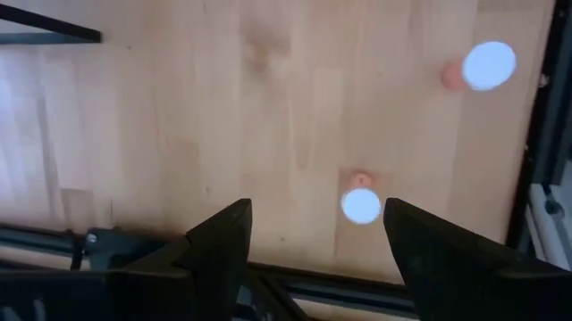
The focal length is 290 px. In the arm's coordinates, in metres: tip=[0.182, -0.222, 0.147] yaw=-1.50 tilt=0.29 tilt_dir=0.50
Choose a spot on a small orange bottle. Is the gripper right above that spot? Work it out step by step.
Small orange bottle: at (361, 201)
Going straight down, the gripper lands at: (321, 170)
Error right in the picture ≈ 0.028 m
Error up in the picture ≈ -0.013 m
Picture right, in the arm's axes = (cos(yaw), sin(yaw)) = (cos(-1.50), sin(-1.50)) = (0.071, -0.997)
Picture up, in the arm's axes = (-sin(yaw), cos(yaw)) = (0.997, 0.071)
Move = error right × picture right + error up × picture up = 0.028 × (0.071, -0.997) + (-0.013) × (0.997, 0.071) = (-0.011, -0.029) m
New position = tip + move = (0.182, -0.222) + (-0.011, -0.029) = (0.171, -0.251) m
Length of the move = √((-0.011)² + (-0.029)²) = 0.031 m
Lined up (within 0.02 m)? 0.031 ≥ 0.02, so no
